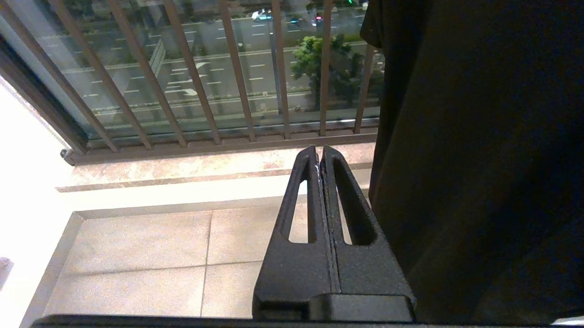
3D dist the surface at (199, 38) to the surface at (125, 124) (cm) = 43.5
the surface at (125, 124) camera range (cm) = 100.5
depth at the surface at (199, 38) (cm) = 78.3
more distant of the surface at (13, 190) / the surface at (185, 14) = surface at (13, 190)
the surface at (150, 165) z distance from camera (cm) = 107.2
